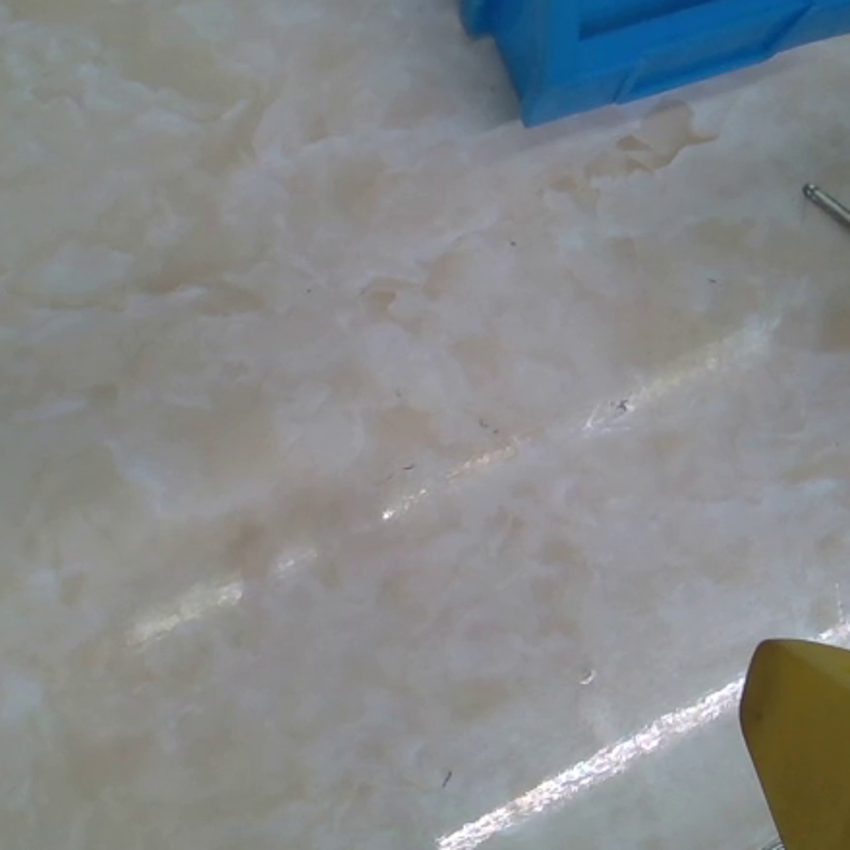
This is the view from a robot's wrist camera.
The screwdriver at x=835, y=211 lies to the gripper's right.
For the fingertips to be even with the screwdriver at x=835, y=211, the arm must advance 0.270m.
